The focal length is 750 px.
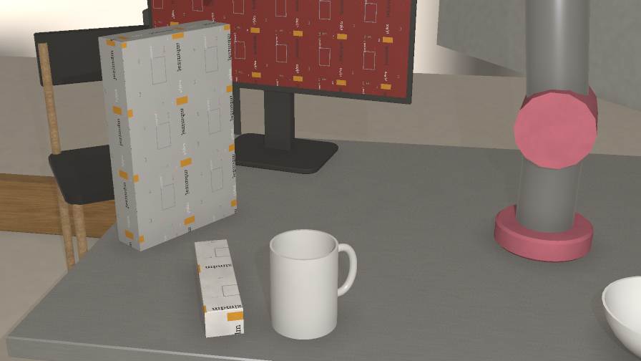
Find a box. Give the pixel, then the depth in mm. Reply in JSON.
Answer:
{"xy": [169, 129], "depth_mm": 1097}

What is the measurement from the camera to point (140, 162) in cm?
107.3

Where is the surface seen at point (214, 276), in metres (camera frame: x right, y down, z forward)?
(-0.137, 0.124, 0.975)

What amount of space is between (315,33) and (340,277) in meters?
0.536

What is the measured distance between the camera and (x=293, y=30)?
140.5 centimetres

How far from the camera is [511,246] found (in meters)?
1.112

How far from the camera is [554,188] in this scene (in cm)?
107.8

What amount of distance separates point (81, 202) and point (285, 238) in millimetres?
1353

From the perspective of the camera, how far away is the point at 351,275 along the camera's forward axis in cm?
95.7

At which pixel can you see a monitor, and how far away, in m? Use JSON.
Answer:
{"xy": [305, 62], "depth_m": 1.419}

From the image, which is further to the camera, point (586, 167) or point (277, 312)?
point (586, 167)

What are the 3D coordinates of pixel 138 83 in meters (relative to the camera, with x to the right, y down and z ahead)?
(-0.251, -0.134, 1.036)

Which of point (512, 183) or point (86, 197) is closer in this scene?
point (512, 183)

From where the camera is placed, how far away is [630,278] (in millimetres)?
934

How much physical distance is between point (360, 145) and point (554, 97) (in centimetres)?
60.2

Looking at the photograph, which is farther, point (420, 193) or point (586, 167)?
point (586, 167)

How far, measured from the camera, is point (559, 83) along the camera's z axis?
40.37 inches

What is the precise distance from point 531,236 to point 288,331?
0.406 metres

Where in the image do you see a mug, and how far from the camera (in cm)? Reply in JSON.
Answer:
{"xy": [306, 282], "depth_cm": 87.6}

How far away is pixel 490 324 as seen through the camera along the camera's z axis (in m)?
0.940
